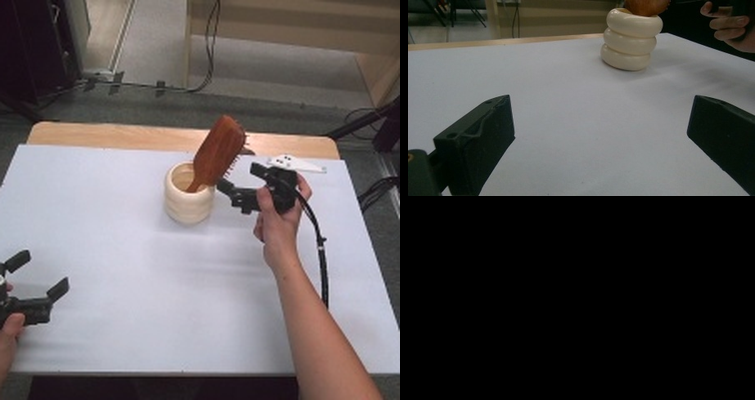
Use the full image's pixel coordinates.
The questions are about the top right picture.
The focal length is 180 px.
How long would a straight line from the spot at pixel (738, 11) to the cream ribbed cup near (629, 38) be? Just about 18.8 centimetres.
What distance is the cream ribbed cup near (629, 38) from the camera at? It's 31.3 centimetres away.
How far away from the viewer does the spot at pixel (466, 72) sit? Looks like 27.7 centimetres.
